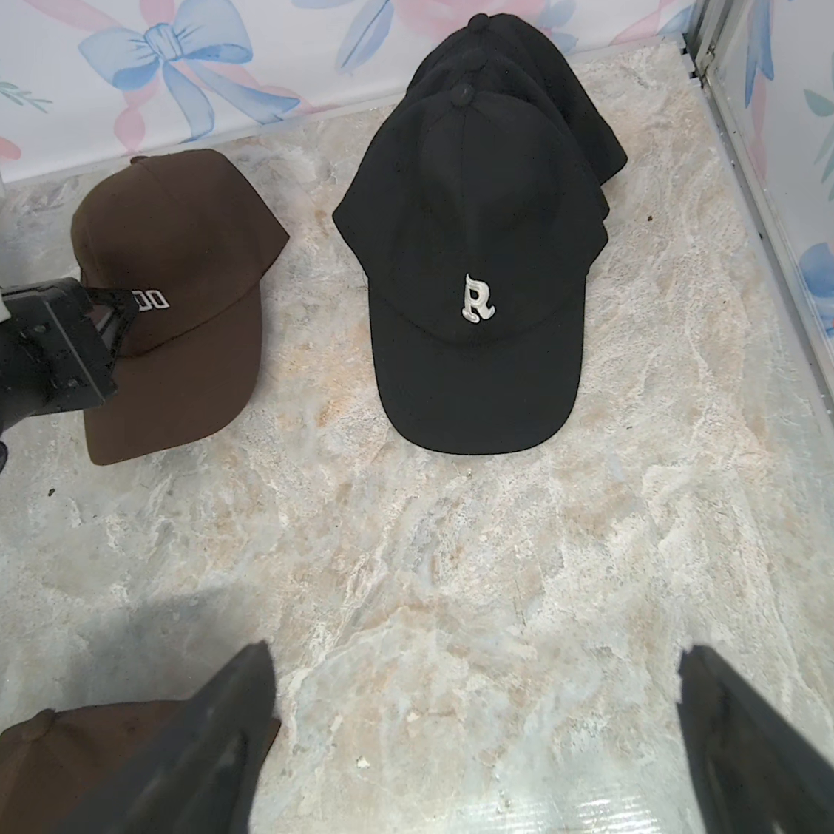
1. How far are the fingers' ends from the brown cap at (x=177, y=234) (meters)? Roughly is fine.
0.41 meters away.
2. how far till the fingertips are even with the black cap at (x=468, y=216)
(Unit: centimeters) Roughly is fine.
27 centimeters ahead.
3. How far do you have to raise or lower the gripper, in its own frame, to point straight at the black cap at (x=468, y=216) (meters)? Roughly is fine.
You'd move 0.04 meters up.
